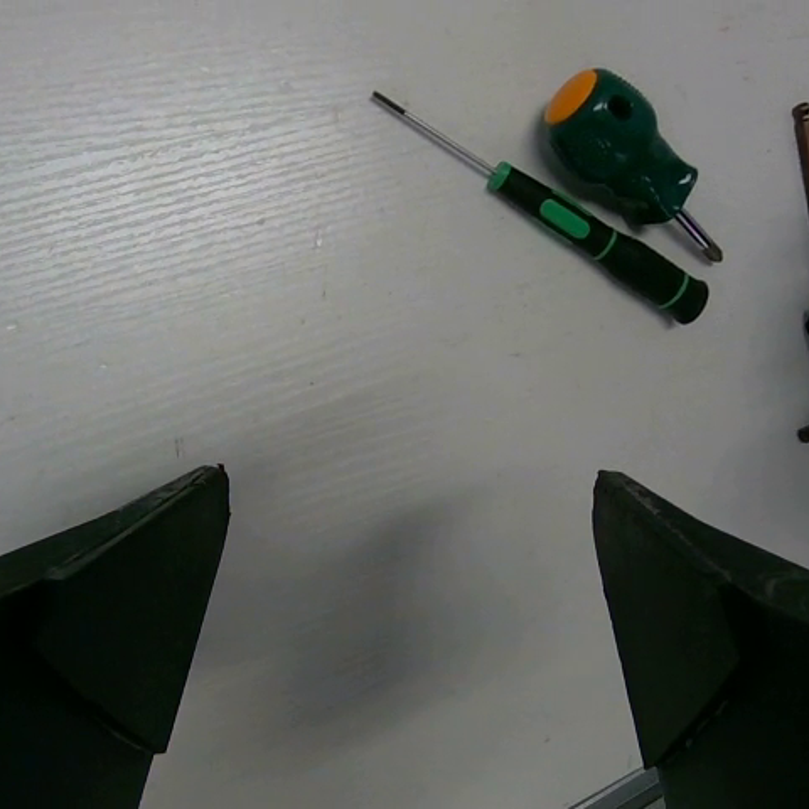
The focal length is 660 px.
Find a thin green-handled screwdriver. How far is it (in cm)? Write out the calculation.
Pixel: (636, 265)
Endpoints: (371, 96), (701, 309)
Span in the image = sqrt((701 - 371)**2 + (309 - 96)**2) = 393 px
Real span ~ 14.7 cm
Distance from the camera = focal length * real span / span in the image = 660 * 14.7 / 393 = 24.7 cm
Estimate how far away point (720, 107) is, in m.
0.270
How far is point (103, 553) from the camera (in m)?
0.096
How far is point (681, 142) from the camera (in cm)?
26.6
